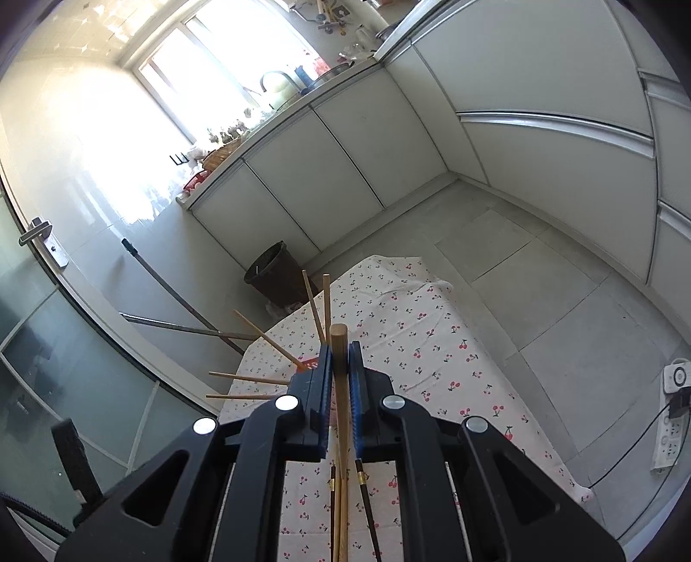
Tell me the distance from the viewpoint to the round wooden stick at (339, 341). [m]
Its depth is about 0.122 m.
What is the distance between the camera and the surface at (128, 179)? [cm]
87.4 cm.
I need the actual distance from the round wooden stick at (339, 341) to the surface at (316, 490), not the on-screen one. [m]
Around 0.344 m.
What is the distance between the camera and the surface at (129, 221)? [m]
Depth: 0.807 m.
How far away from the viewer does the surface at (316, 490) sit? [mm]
Roughly 313 mm from the viewpoint.
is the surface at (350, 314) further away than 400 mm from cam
Yes.
